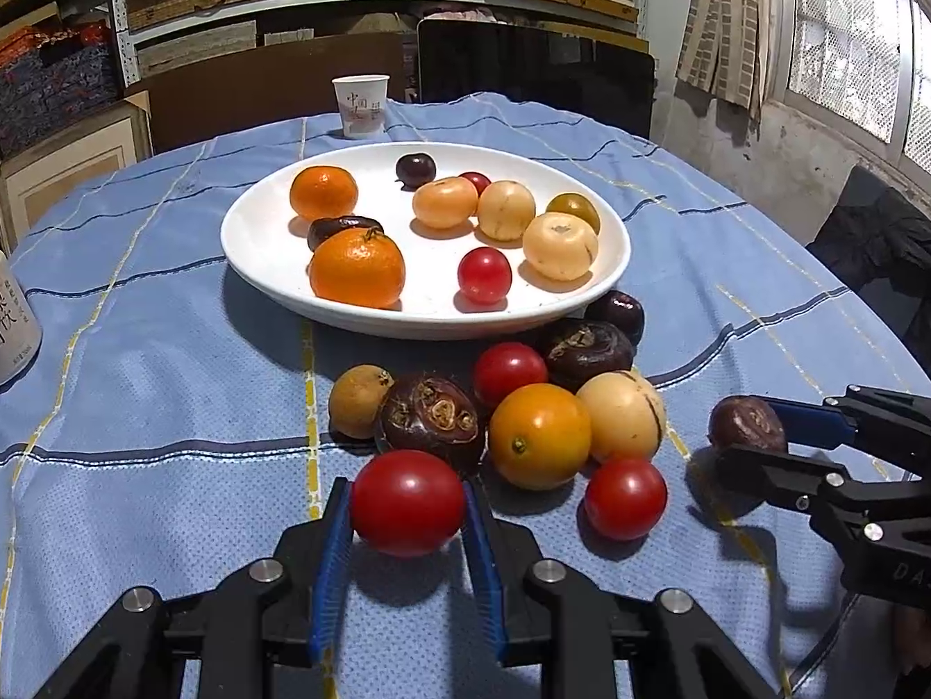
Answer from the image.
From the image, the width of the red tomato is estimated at 30 mm.
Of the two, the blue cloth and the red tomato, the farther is the blue cloth.
